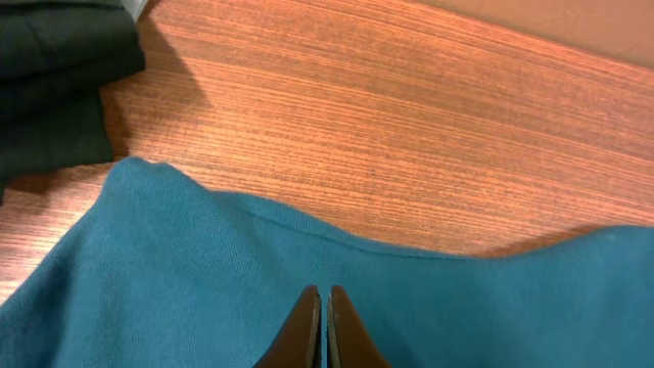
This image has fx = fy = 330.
Question: For this image, determine the depth of the blue fabric @ (154, 267).
a) 97 mm b) 415 mm c) 158 mm d) 256 mm
Answer: c

Question: How far does the blue fabric @ (154, 267) sit from the spot at pixel (114, 59)?
a) 105 mm b) 158 mm c) 238 mm d) 359 mm
Answer: a

Question: delta depth the spot at pixel (196, 87) vs the spot at pixel (352, 340)?
a) 98 mm b) 142 mm
Answer: b

Question: please estimate depth for the spot at pixel (473, 236)
a) 727 mm b) 311 mm c) 204 mm d) 476 mm
Answer: c

Question: Check if the spot at pixel (330, 42) is closer to camera than the spot at pixel (114, 59).
a) No b) Yes
Answer: a

Question: Please tell me the depth of the spot at pixel (252, 102) as seen from the camera.
a) 209 mm b) 443 mm c) 98 mm d) 941 mm
Answer: a

